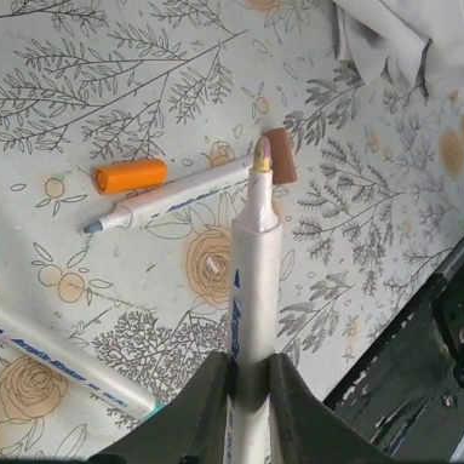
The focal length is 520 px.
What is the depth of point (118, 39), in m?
0.238
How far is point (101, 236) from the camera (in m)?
0.229
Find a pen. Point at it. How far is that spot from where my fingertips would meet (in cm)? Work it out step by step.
Where the fingertips would meet: pixel (247, 364), depth ≈ 14.9 cm
Pen: pixel (256, 230), depth ≈ 11.5 cm
Forward = object depth - fingertip depth = 11.5 - 14.9 = -3.4 cm
Right of the fingertips ≈ 0.3 cm
Down from the fingertips ≈ -3.4 cm
Distance = sqrt(forward^2 + right^2 + down^2) = sqrt((-3.4)^2 + 0.3^2 + (-3.4)^2) = 4.8 cm
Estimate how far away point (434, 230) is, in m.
0.404
